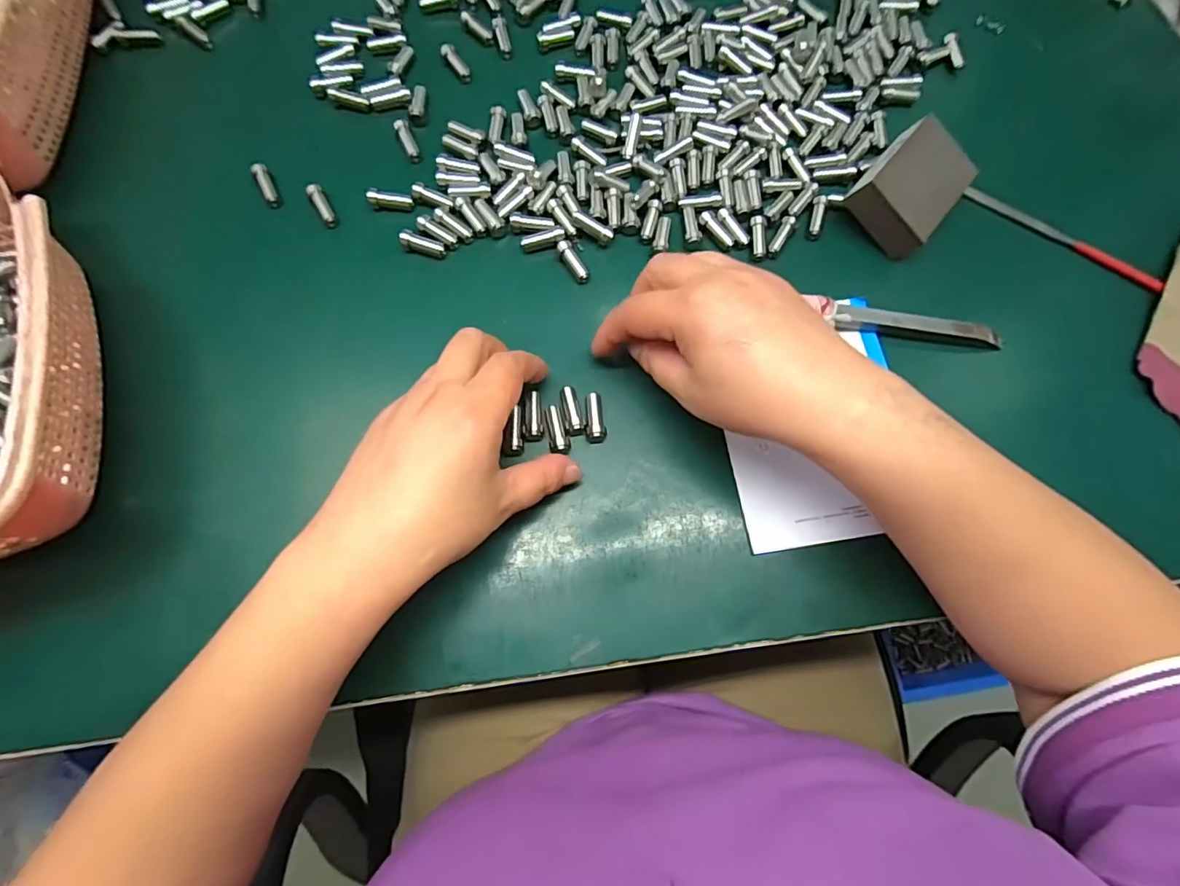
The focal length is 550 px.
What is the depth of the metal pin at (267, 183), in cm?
34.6
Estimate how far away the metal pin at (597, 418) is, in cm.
30.9
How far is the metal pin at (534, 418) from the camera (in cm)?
30.7
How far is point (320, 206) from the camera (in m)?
0.340
